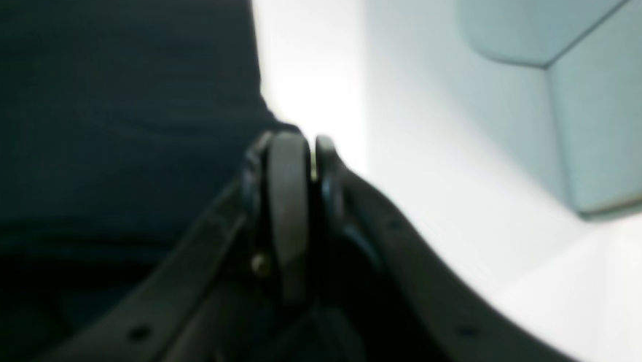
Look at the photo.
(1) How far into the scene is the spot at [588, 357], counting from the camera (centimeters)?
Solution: 21.8 cm
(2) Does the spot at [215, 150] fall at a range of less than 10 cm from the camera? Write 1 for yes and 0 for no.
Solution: 0
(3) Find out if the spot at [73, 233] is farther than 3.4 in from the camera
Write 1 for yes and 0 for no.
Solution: 1
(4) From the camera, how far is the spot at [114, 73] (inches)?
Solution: 7.7 in
